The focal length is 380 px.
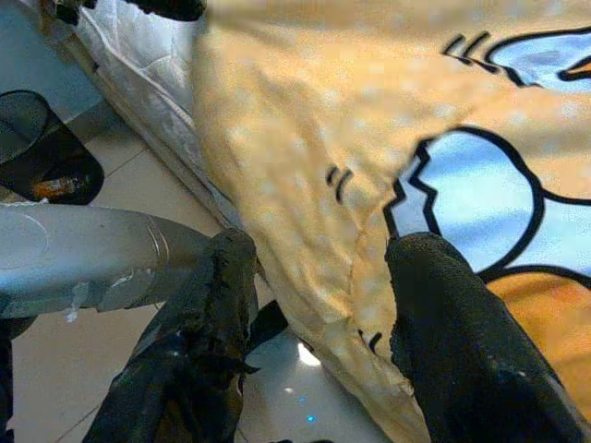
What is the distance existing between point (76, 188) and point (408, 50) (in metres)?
1.037

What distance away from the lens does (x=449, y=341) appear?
6.8 cm

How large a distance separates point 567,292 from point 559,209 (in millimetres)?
46

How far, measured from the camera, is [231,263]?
0.086 m

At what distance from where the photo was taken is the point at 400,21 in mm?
281

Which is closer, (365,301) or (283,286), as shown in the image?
(365,301)

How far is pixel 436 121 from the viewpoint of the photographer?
23.3 centimetres

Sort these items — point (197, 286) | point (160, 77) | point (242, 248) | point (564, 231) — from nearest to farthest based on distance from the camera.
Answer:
point (197, 286) < point (242, 248) < point (564, 231) < point (160, 77)

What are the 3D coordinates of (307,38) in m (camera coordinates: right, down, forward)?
(0.012, -0.142, 0.286)

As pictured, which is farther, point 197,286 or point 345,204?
point 345,204

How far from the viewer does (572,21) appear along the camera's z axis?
243 mm

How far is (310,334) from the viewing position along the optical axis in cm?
32.3

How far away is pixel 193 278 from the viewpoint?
0.079 meters

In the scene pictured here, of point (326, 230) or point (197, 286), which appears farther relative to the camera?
point (326, 230)

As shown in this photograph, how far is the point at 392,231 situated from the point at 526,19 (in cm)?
17.2

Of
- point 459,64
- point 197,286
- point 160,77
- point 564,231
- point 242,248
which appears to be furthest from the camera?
point 160,77

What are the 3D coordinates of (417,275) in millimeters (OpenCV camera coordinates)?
(29, 12, 83)

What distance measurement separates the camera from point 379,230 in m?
0.245

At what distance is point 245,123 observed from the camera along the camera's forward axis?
1.001ft

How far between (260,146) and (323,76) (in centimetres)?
7.3

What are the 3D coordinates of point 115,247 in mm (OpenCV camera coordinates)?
(-164, 25, 345)

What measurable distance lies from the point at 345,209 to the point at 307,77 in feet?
0.348
